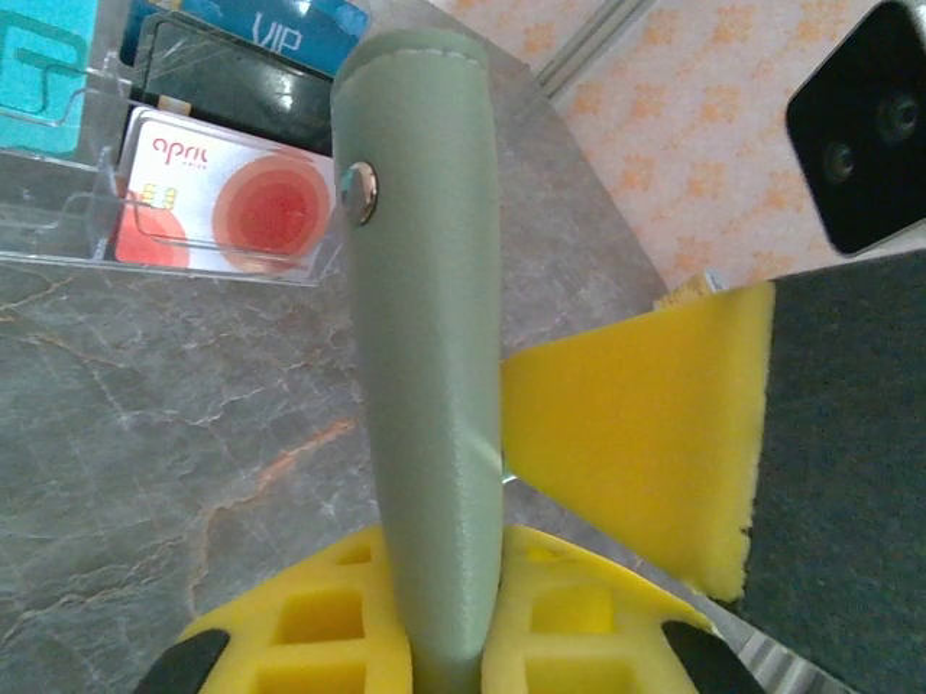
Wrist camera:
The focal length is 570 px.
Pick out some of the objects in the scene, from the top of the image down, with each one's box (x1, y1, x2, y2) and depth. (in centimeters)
1. blue VIP card: [0, 0, 97, 155]; 17.6 cm
2. clear plastic tray: [0, 0, 341, 285]; 20.7 cm
3. white red card: [114, 108, 334, 279]; 21.9 cm

